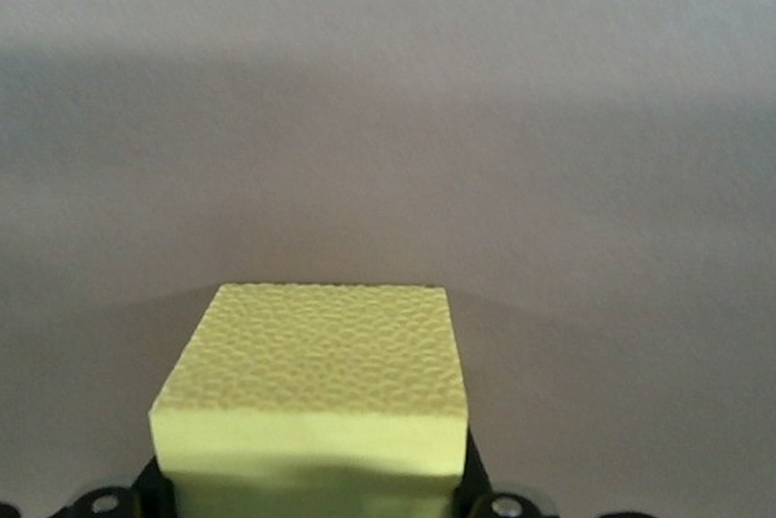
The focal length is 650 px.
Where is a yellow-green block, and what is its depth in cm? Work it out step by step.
Location: (310, 410)
Edge pixels: (156, 449), (465, 449)
Apparent span = 465 - 156 = 309 px
Real span ~ 5.8 cm
Depth = focal length * real span / apparent span = 650 * 5.8 / 309 = 12.2 cm
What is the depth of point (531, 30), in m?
0.147
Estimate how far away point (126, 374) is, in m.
0.180
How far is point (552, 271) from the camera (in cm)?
16.5
